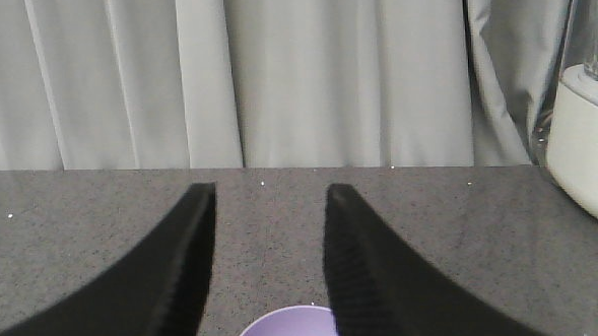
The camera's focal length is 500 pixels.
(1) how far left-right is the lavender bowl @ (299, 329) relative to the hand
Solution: Maybe 2.7 centimeters right.
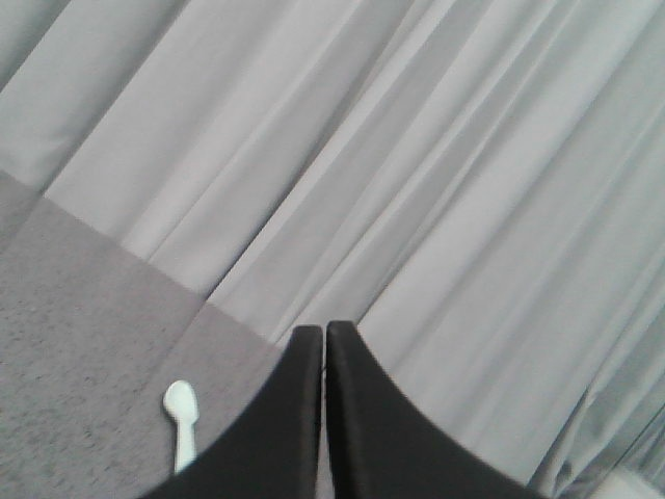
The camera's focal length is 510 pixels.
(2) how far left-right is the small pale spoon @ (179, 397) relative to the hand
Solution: Maybe 11.9 centimeters left.
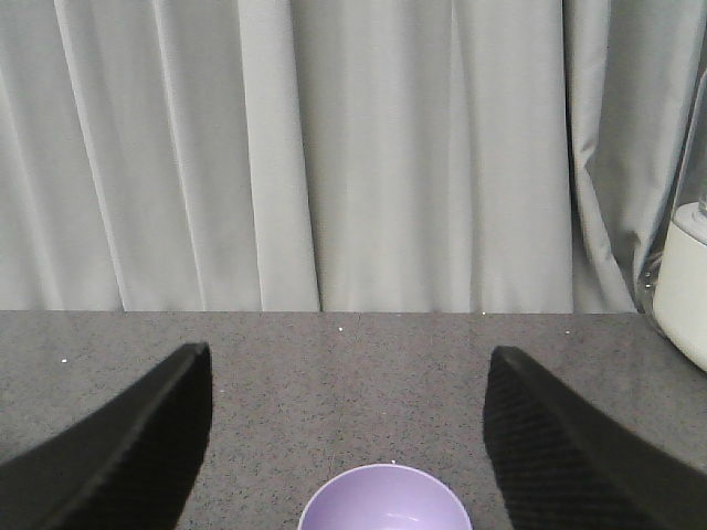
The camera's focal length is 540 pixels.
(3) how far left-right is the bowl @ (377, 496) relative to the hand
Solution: Maybe 2.3 centimeters right.
